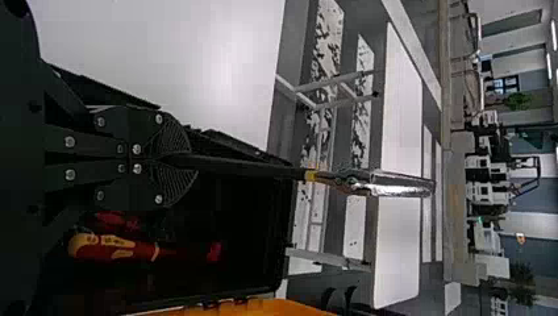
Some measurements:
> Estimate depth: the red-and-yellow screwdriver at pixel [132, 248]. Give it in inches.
about 13.2 in
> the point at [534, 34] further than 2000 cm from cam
no
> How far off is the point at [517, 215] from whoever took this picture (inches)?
about 353.2 in
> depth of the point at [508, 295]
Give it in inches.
about 371.8 in
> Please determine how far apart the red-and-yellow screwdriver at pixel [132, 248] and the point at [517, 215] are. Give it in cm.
about 1163.6 cm
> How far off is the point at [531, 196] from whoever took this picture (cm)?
about 873.1 cm
